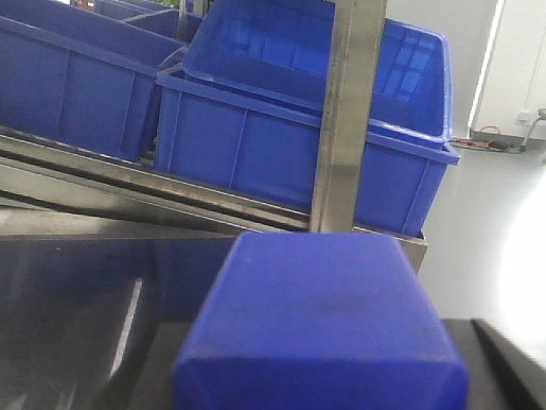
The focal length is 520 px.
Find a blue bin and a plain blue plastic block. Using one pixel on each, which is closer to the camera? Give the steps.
Blue bin: at (66, 73), depth ≈ 83.1 cm
Plain blue plastic block: at (320, 374), depth ≈ 7.1 cm
Compare the depths: 7.1 < 83.1
Closer to the camera: plain blue plastic block
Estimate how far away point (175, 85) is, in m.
0.784
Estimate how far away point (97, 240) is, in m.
0.711
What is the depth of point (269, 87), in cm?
108.0
